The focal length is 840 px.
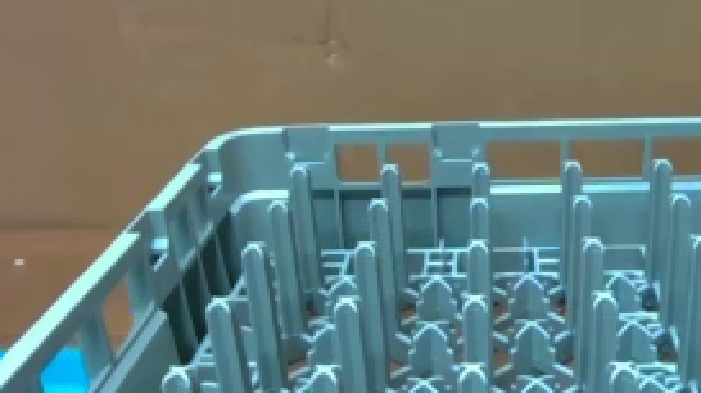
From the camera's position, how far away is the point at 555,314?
46.4 centimetres

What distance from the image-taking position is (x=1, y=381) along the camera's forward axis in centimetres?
29.7

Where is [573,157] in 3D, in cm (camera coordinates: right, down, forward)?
(15.2, -2.6, 55.3)

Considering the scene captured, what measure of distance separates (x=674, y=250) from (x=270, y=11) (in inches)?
12.75

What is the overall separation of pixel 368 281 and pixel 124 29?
288 millimetres

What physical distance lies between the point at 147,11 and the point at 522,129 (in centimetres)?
28.2

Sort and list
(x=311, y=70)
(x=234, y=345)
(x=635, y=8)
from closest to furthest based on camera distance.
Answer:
(x=234, y=345) → (x=635, y=8) → (x=311, y=70)

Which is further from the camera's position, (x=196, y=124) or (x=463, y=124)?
(x=196, y=124)

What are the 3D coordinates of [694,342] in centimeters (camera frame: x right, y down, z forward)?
(17.3, 7.3, 39.5)

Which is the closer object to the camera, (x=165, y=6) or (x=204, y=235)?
(x=204, y=235)

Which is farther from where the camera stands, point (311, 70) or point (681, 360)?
point (311, 70)

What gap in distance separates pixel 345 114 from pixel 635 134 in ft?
0.705

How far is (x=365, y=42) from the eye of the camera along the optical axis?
0.603 meters

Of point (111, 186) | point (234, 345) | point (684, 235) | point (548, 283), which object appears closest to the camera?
point (234, 345)

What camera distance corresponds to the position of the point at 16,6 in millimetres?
645

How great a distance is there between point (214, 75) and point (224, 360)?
29.9 cm

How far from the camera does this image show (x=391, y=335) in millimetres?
471

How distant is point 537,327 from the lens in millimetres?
433

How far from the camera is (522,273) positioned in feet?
1.713

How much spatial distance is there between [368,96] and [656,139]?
0.689 ft

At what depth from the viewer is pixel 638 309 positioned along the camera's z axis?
1.538 feet

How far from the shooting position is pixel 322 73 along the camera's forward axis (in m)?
0.618

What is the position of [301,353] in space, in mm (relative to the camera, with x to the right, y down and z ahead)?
(-26, 90, 486)
